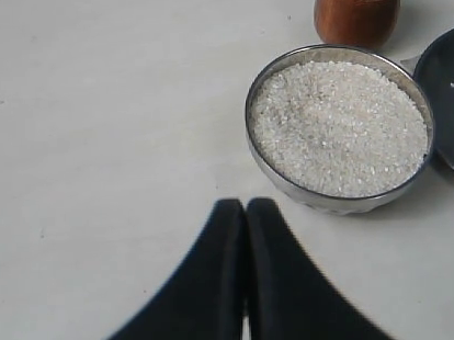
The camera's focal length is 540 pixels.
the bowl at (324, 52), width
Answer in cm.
13.6

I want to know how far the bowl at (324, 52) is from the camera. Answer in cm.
44.0

